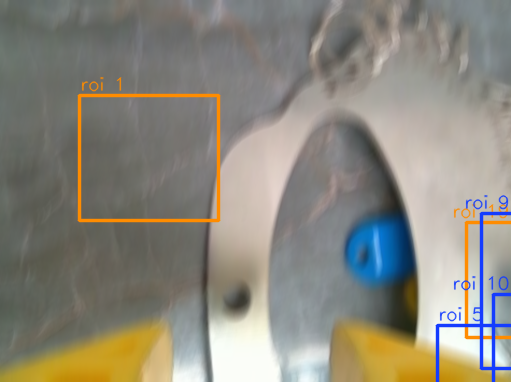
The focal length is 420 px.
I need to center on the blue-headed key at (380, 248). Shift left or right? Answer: The blue-headed key at (380, 248)? right.
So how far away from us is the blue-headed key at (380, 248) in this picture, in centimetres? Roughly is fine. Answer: Around 15 centimeters.
